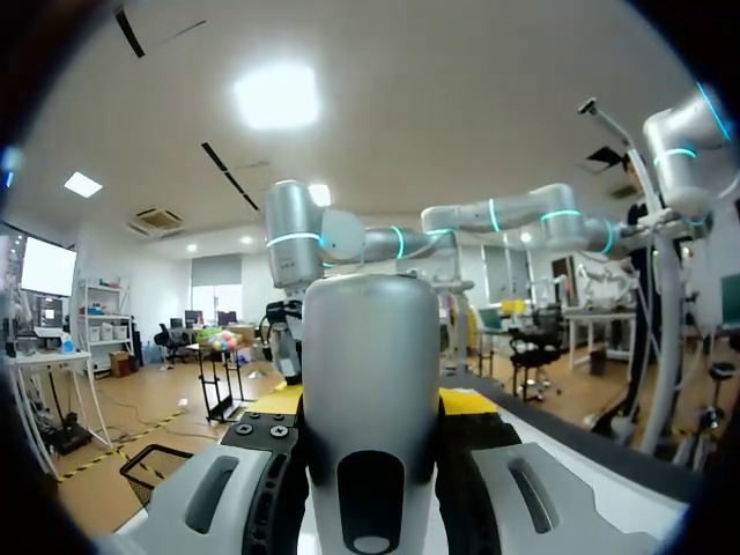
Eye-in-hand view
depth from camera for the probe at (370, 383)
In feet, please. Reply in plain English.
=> About 0.2 ft from the camera.
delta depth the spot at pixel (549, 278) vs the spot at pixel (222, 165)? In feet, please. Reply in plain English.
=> 8.3 ft, approximately.
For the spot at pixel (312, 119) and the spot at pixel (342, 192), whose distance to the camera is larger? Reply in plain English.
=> Farther: the spot at pixel (342, 192)
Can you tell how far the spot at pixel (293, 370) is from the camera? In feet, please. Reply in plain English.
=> It's roughly 1.2 ft from the lens.
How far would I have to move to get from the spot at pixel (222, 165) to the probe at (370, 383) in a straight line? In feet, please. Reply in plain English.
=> About 9.7 ft, straight-line.
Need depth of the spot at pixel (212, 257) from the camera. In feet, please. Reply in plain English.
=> 15.2 ft.
